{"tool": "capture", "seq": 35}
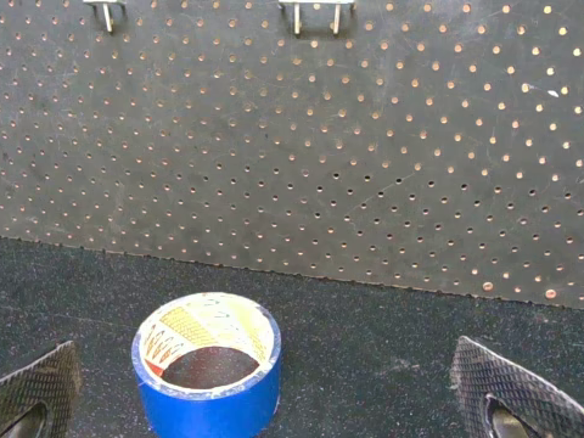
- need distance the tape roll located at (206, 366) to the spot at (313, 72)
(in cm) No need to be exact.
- About 24 centimeters
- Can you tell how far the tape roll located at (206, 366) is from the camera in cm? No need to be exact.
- About 29 centimeters
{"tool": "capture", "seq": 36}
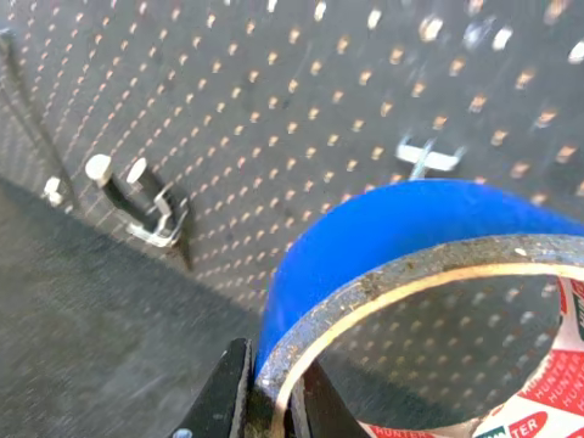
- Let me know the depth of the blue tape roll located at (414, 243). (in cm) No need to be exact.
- About 7 centimeters
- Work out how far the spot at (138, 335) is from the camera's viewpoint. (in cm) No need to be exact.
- About 38 centimeters
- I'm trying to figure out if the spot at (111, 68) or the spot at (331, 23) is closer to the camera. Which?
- The spot at (331, 23)
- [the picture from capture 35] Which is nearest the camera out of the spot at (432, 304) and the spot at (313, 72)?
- The spot at (313, 72)
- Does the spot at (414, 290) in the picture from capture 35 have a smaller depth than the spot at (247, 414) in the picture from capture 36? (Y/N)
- N
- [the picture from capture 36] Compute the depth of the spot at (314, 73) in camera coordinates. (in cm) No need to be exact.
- About 21 centimeters
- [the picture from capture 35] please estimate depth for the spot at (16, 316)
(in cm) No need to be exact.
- About 32 centimeters
